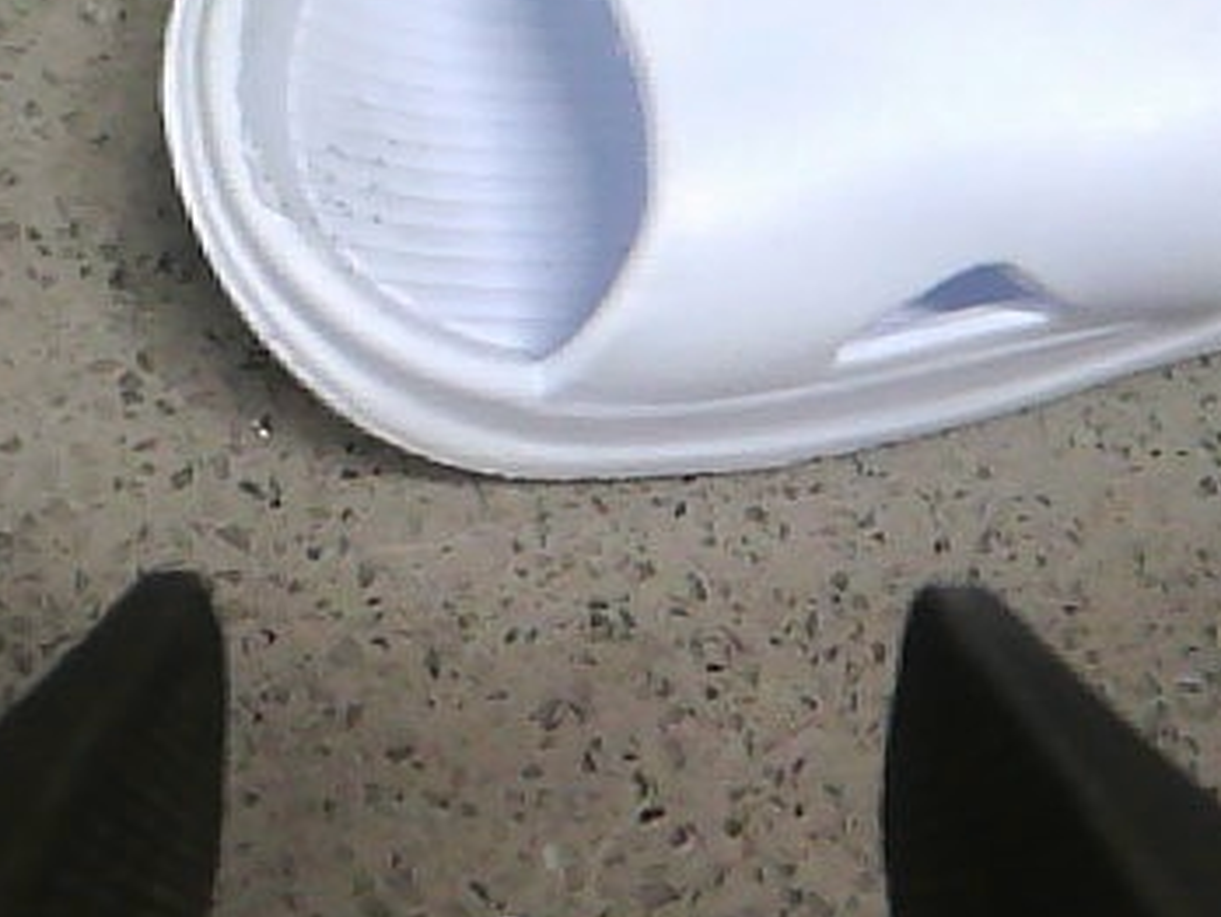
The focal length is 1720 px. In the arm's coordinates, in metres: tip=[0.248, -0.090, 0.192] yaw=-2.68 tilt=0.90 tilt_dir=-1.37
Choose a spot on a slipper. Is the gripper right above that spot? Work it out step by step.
Slipper: pixel (872, 85)
Going straight down, the gripper lands at: (303, 865)
Error right in the picture ≈ 0.048 m
Error up in the picture ≈ 0.081 m
Picture right, in the arm's axes = (cos(yaw), sin(yaw)) = (cos(-2.68), sin(-2.68)) = (-0.895, -0.445)
Picture up, in the arm's axes = (-sin(yaw), cos(yaw)) = (0.445, -0.895)
Move = error right · picture right + error up · picture up = 0.048 · (-0.895, -0.445) + 0.081 · (0.445, -0.895) = (-0.007, -0.094) m
Goal = tip + move = (0.248, -0.090) + (-0.007, -0.094) = (0.241, -0.184) m
Length of the move = √((-0.007)² + (-0.094)²) = 0.094 m
Lined up (within 0.02 m)? 0.094 ≥ 0.02, so no
